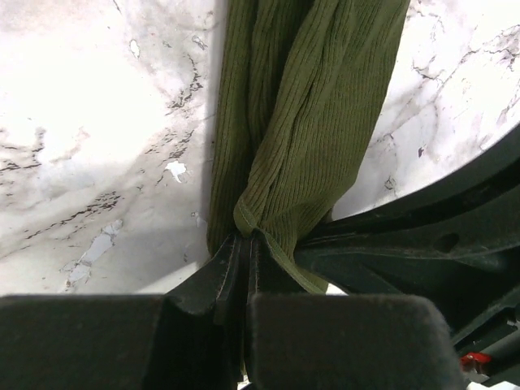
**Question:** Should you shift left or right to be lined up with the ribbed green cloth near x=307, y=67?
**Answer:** right

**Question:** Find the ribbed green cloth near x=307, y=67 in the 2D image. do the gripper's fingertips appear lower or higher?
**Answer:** lower

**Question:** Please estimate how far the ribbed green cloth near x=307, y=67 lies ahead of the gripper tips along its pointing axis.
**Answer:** 3.2 centimeters

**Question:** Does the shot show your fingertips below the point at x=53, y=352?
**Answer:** no

